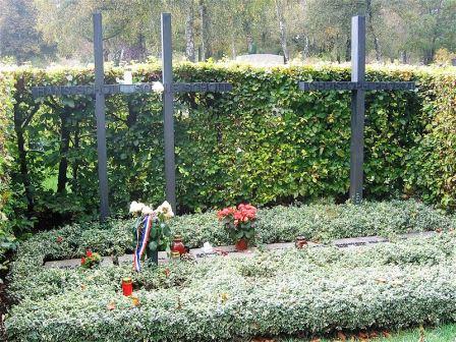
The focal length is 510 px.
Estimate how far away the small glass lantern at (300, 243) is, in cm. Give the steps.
Opposite edges: (300, 235), (300, 249)
Real size ≈ 14.9 cm
Size in the image = 249 - 235 = 14 px
Distance from the camera = focal length × real size / size in the image = 510 × 14.9 / 14 = 542.8 cm
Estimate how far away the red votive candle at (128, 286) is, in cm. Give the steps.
Opposite edges: (127, 277), (127, 296)
Real size ≈ 14.8 cm
Size in the image = 296 - 277 = 19 px
Distance from the camera = focal length × real size / size in the image = 510 × 14.8 / 19 = 397.3 cm
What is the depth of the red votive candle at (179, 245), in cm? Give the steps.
Opposite edges: (180, 235), (180, 255)
Real size ≈ 20.8 cm
Size in the image = 255 - 235 = 20 px
Distance from the camera = focal length × real size / size in the image = 510 × 20.8 / 20 = 530.4 cm
